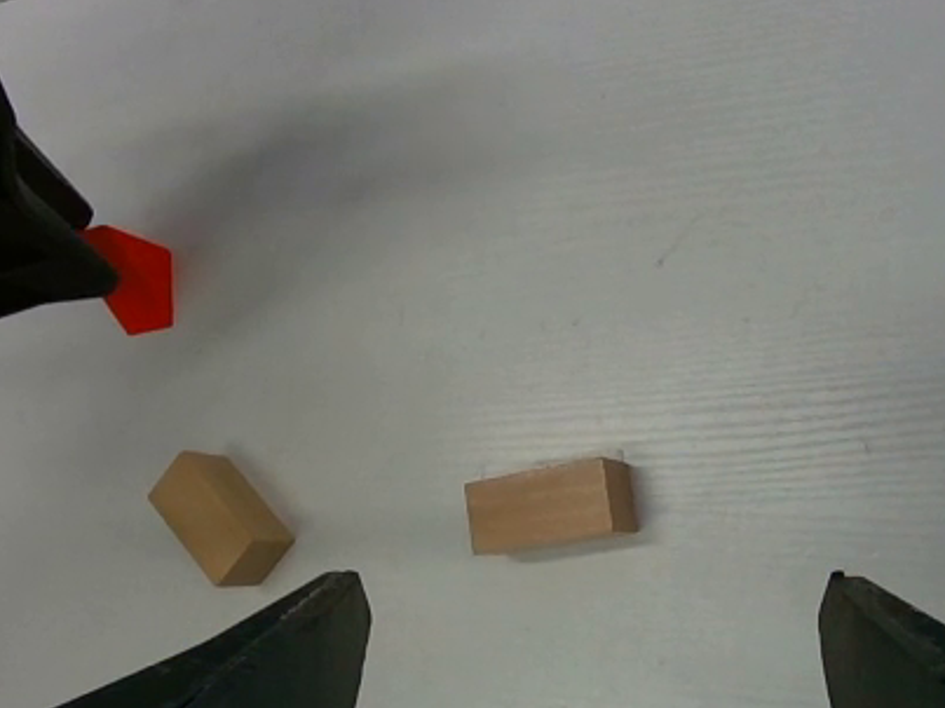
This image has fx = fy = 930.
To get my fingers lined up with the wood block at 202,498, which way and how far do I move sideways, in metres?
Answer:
Probably 0.145m to the left.
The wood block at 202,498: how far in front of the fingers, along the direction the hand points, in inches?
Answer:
5.3in.
